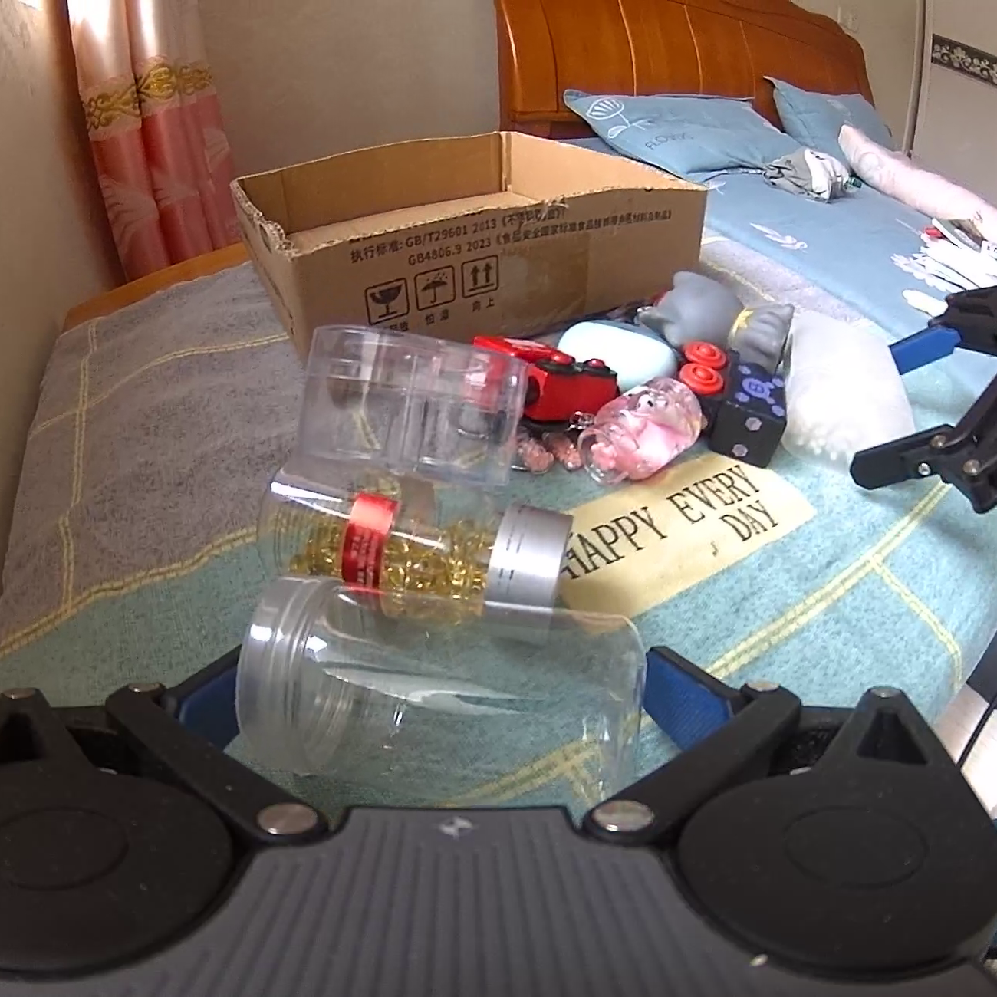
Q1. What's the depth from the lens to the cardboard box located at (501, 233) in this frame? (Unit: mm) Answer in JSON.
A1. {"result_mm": 243}

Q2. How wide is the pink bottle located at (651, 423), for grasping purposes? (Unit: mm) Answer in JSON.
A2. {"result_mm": 33}

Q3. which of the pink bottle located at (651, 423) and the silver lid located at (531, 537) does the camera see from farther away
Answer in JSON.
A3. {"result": "pink bottle"}

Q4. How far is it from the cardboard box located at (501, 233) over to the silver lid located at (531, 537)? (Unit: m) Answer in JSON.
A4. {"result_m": 0.165}

